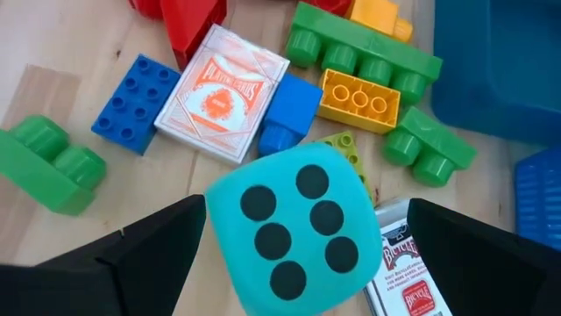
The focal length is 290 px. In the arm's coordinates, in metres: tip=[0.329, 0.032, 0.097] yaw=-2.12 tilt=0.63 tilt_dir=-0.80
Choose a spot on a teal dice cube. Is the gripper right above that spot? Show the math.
Teal dice cube: pixel (294, 231)
Going straight down, the gripper lands at: (292, 213)
Gap right in the picture ≈ 0.001 m
Gap up in the picture ≈ -0.009 m
Picture right, in the arm's axes = (cos(yaw), sin(yaw)) = (cos(-2.12), sin(-2.12)) = (-0.522, -0.853)
Picture up, in the arm's axes = (-sin(yaw), cos(yaw)) = (0.853, -0.522)
Move = gap right * picture right + gap up * picture up = 0.001 * (-0.522, -0.853) + (-0.009) * (0.853, -0.522) = (-0.008, 0.004) m
Goal = tip + move = (0.329, 0.032) + (-0.008, 0.004) = (0.321, 0.036) m
Distance to move = sqrt((-0.008)^2 + 0.004^2) = 0.009 m
Lined up (within 0.02 m)? 0.009 < 0.02, so yes
